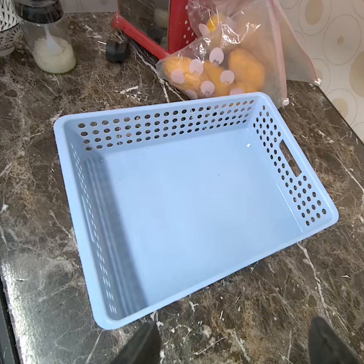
- The spot at pixel x=161, y=48 further away than the blue basket near x=162, y=109?
- yes
- quick q: the spot at pixel x=307, y=180 farther from cam than the spot at pixel x=193, y=165?
- no
- What depth does the camera see the red toaster near x=181, y=7 at, in m? Roughly is fine.
- 0.45 metres
- distance from the red toaster near x=181, y=7 to the blue basket near x=162, y=109, in m? Roughly is fine.
- 0.19 metres
- Which object lies further away from the lens, the spot at pixel x=28, y=78 or the spot at pixel x=279, y=349?
- the spot at pixel x=28, y=78
- I'm wondering how far the spot at pixel x=279, y=349 is from the spot at pixel x=261, y=94. Give it in m. Roughly is fine.
- 0.39 metres
- How much distance separates the camera from the spot at pixel x=261, y=94, in m? Roughly is fine.
- 0.44 metres
- Is the gap between the camera and the spot at pixel x=307, y=173 smaller than 0.6 metres?
- yes
